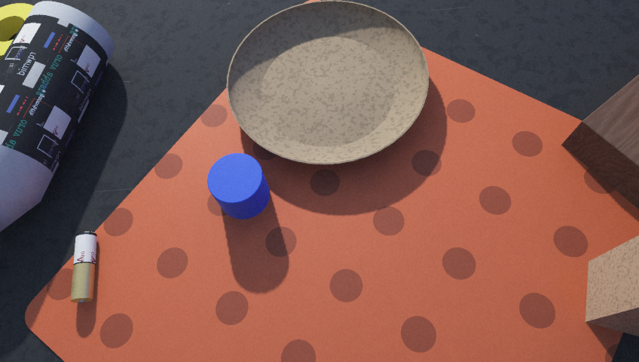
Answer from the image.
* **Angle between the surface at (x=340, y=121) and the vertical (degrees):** 90 degrees
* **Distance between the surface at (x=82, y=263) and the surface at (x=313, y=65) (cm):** 24.6 centimeters
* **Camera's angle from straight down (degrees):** 25 degrees
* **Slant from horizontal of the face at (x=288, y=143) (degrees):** 25 degrees
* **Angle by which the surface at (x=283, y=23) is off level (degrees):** 40 degrees
